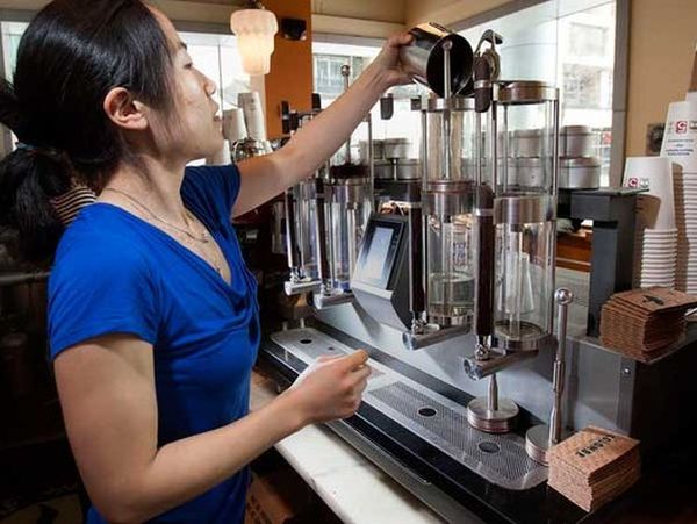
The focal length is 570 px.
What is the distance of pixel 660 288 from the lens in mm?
1013

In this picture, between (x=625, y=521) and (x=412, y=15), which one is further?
(x=412, y=15)

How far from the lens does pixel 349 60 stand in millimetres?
5230

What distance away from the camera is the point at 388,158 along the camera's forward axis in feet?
5.18

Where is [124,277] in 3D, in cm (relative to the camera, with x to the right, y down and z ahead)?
(-25, 2, 65)

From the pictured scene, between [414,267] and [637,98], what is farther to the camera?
[637,98]

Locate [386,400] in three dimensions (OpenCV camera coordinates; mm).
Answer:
(86, 315, 1309)

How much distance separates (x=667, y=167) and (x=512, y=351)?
17.3 inches

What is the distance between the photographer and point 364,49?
17.0 feet

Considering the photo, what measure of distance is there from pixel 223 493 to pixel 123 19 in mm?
690

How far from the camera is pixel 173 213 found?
0.85 meters

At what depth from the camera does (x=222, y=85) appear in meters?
4.64

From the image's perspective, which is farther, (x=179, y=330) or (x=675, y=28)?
(x=675, y=28)

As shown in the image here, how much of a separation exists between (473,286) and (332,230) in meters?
0.54

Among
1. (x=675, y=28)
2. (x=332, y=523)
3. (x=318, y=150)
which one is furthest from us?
(x=675, y=28)

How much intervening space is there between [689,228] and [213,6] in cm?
402

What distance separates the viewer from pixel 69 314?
0.62 meters

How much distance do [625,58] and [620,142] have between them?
50cm

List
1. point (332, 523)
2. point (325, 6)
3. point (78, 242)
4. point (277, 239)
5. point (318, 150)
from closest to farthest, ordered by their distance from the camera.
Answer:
point (78, 242), point (318, 150), point (332, 523), point (277, 239), point (325, 6)

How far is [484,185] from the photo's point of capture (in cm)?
99

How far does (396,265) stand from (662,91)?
295 cm

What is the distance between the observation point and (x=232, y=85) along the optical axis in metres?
4.73

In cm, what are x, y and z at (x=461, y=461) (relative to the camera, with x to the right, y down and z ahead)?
(20, 36, 102)
